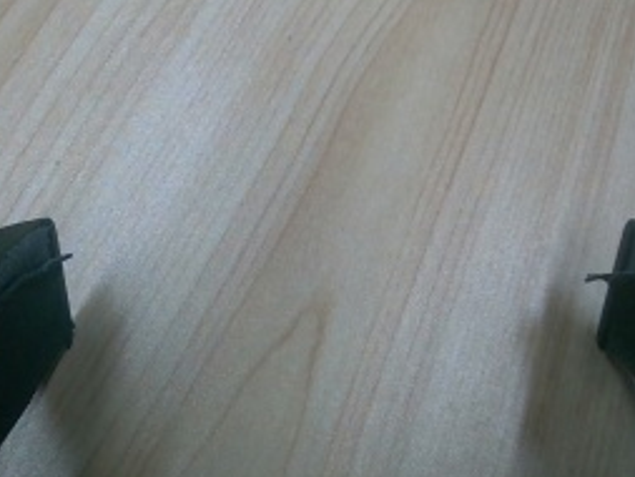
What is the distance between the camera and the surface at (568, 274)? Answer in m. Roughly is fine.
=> ~0.10 m
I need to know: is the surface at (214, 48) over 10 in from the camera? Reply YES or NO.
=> NO
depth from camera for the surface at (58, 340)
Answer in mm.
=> ~89 mm
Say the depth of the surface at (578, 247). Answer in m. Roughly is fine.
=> ~0.11 m
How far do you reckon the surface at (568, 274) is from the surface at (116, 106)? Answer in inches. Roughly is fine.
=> ~4 in
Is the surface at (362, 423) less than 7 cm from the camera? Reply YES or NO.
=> NO
